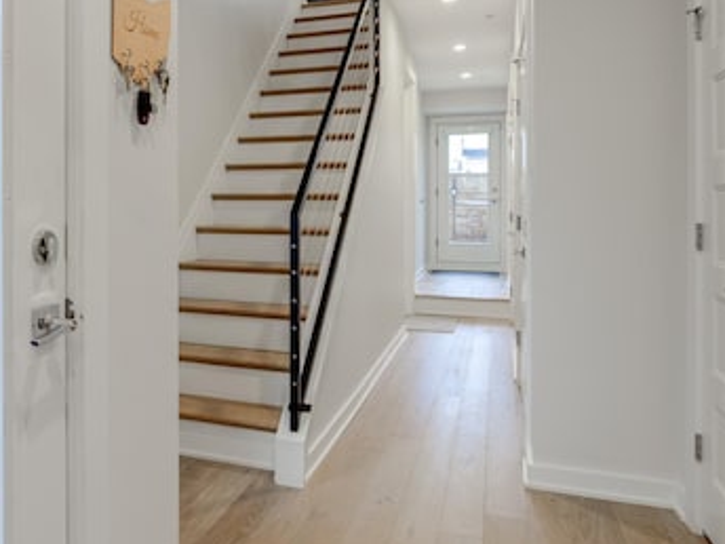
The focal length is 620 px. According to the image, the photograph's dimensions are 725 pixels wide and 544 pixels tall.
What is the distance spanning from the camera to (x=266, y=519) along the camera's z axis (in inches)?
92.4

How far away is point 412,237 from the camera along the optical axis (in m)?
6.67

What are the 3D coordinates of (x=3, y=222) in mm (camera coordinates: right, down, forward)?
(-594, -79, 942)

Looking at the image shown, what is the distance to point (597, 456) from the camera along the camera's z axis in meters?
2.71

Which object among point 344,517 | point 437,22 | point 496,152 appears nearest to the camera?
point 344,517

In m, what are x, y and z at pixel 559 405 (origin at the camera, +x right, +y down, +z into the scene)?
(0.75, 0.51, 2.72)

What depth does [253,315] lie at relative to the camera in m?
3.00

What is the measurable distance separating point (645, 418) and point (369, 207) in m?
1.92

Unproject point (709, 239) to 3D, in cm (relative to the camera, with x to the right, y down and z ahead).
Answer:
(115, -13, 238)

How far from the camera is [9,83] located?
0.93 m

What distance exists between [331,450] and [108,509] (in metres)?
1.85

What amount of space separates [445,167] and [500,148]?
78 centimetres

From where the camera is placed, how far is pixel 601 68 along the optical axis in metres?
2.56

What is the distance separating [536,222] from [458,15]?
319 centimetres

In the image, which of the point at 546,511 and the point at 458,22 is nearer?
the point at 546,511

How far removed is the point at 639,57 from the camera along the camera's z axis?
8.31 ft

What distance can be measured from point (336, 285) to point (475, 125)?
6.67 metres

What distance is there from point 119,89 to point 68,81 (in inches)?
6.7

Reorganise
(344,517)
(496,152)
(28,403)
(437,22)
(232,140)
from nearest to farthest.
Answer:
(28,403) < (344,517) < (232,140) < (437,22) < (496,152)

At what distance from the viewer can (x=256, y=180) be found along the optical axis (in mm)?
3978

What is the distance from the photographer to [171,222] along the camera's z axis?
151 centimetres

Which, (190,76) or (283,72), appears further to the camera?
(283,72)

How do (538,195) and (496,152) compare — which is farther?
(496,152)
